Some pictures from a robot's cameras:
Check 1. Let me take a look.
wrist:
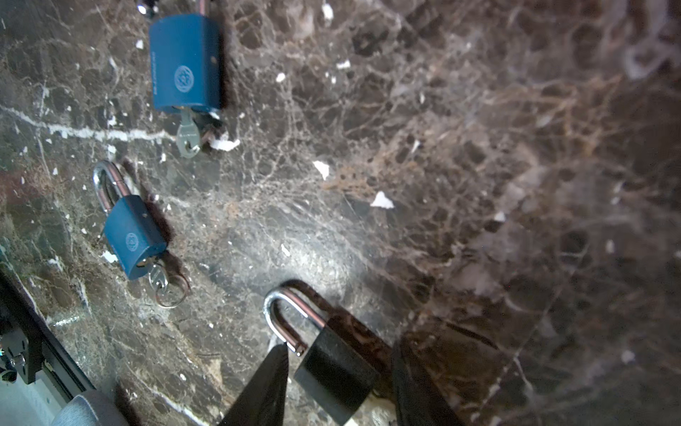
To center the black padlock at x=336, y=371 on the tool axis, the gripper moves 0.000 m to the right and 0.006 m down.
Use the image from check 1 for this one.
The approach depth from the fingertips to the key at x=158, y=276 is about 0.052 m.
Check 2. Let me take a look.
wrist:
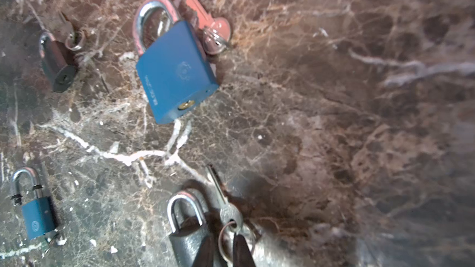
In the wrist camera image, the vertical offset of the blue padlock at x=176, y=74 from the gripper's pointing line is 0.070 m up.
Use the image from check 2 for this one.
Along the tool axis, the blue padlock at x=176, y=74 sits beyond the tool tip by 0.047 m.
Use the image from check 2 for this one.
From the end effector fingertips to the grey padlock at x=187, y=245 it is 0.028 m.
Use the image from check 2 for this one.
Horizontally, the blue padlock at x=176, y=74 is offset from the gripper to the left.
